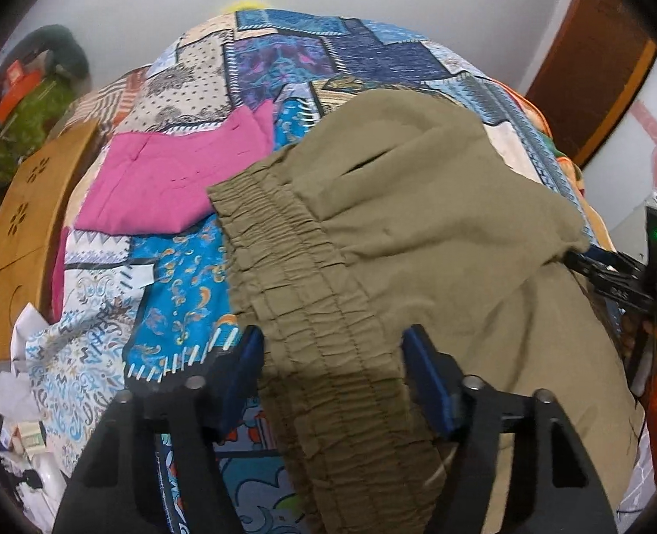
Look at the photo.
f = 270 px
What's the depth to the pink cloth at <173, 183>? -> Close to 249 millimeters.
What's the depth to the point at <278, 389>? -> Close to 108 millimeters.
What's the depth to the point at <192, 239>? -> Close to 224 millimeters.
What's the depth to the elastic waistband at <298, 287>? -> Close to 127 millimeters.
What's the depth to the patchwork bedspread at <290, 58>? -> Close to 363 millimeters.
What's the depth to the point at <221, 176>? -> Close to 234 millimeters.
